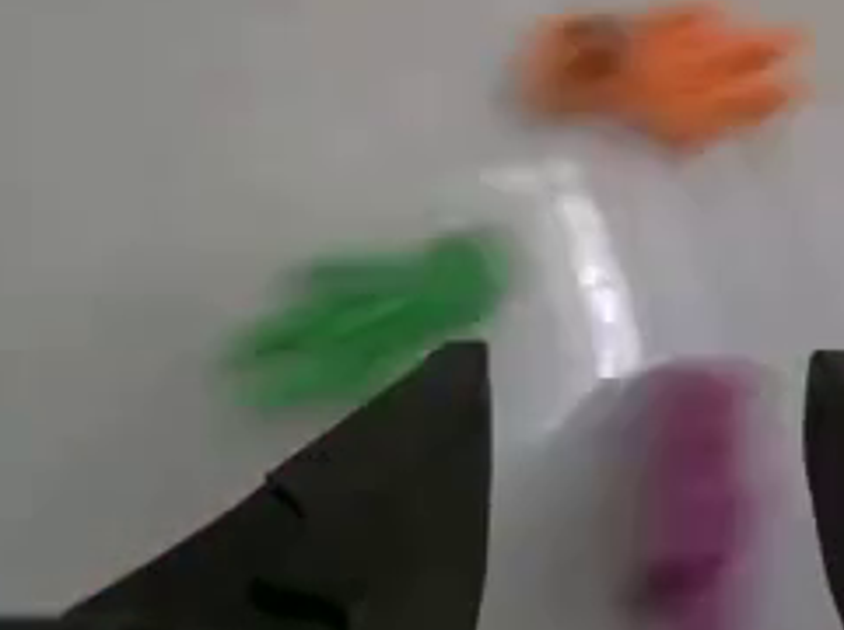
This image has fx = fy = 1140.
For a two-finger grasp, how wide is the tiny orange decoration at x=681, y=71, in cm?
1.7 centimeters
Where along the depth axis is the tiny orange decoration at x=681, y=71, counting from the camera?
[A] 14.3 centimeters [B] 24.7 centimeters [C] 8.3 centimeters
A
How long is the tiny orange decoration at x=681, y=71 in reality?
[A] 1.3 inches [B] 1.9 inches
A
